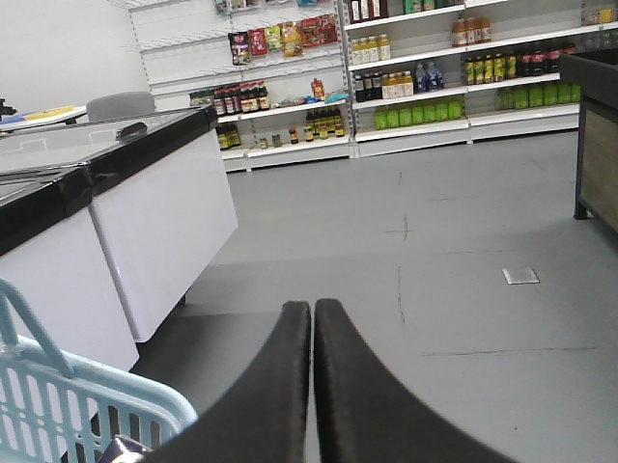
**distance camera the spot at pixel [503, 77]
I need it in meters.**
Around 3.695 meters.

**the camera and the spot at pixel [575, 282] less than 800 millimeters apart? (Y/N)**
N.

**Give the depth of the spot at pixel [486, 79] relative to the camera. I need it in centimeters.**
Around 370.7 centimeters.

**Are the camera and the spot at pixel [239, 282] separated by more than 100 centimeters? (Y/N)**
Y.

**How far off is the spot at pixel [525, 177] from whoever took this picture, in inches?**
Around 113.0 inches.

